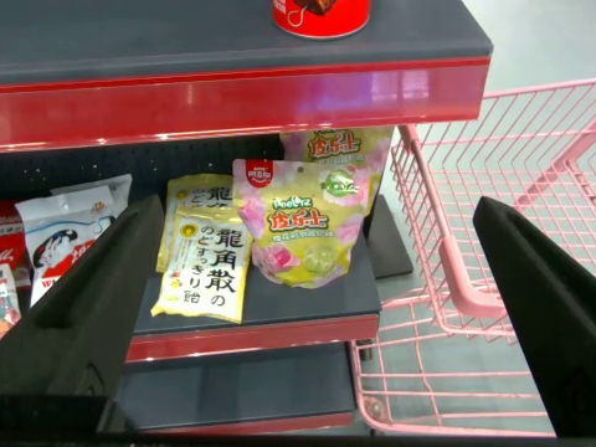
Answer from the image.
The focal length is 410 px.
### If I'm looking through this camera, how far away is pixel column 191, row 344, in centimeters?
Around 60.0 cm.

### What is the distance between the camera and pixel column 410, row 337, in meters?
Around 1.091 m.

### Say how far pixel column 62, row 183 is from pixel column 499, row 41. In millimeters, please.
Around 1992 mm.

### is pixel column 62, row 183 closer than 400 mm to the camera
No.

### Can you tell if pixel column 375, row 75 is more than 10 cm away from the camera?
Yes.

